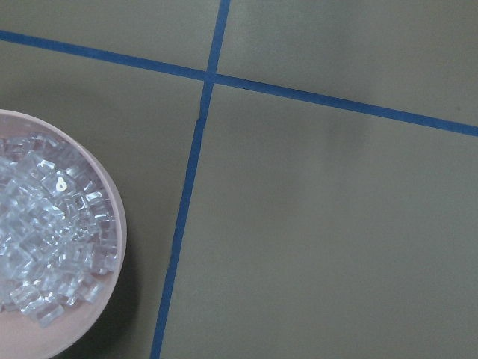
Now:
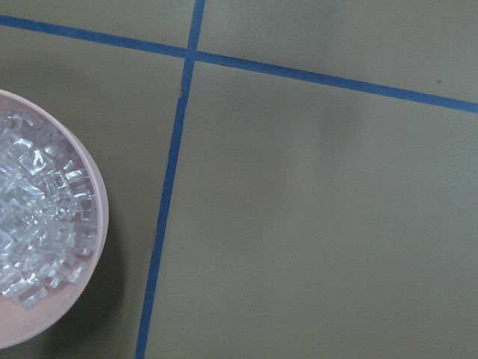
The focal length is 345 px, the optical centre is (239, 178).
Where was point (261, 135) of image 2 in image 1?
[278, 158]
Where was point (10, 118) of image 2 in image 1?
[33, 139]
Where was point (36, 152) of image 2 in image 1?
[58, 173]
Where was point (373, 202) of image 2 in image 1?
[387, 227]
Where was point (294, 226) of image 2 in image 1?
[308, 249]
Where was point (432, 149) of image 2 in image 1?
[449, 175]
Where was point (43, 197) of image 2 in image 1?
[63, 218]
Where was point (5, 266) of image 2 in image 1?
[24, 284]
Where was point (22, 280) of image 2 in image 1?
[40, 297]
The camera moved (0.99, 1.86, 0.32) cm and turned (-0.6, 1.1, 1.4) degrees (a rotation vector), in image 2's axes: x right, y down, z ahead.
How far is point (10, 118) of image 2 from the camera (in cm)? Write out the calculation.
In image 1: (33, 139)
Lens distortion: small
Without the rotation = (33, 139) rotated by (0.6, -1.1, -1.4) degrees = (23, 140)
Disparity in y = 140 - 118 = 22 px
Pixels from centre = 140 - 178 = -38 px
Depth = (focal length * move down - pixels from centre * move ahead) / disparity = (345 * 1.86 - (-38) * 0.32) / 22 = (641.7 - (-12.16)) / 22 = 653.86 / 22 = 29.7 cm
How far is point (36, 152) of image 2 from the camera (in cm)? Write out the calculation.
In image 1: (58, 173)
Lens distortion: small
Without the rotation = (58, 173) rotated by (0.6, -1.1, -1.4) degrees = (49, 174)
Disparity in y = 174 - 152 = 22 px
Pixels from centre = 174 - 178 = -4 px
Depth = (focal length * move down - pixels from centre * move ahead) / disparity = (345 * 1.86 - (-4) * 0.32) / 22 = (641.7 - (-1.28)) / 22 = 642.98 / 22 = 29.2 cm
